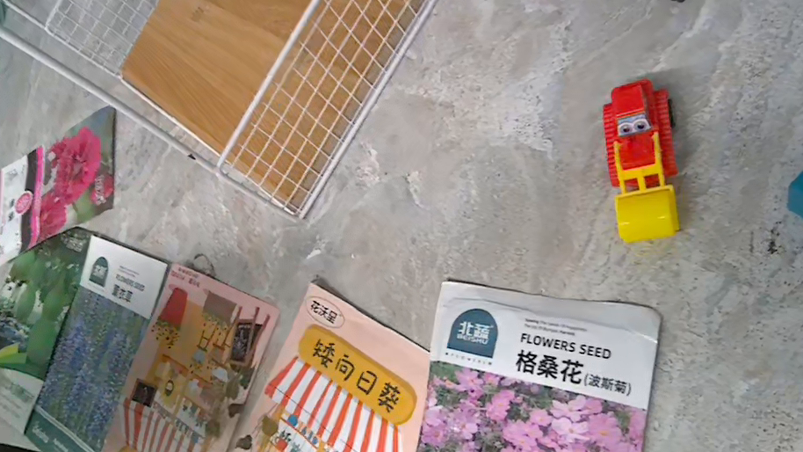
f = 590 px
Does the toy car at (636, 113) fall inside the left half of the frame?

no

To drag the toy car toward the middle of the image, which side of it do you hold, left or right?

left

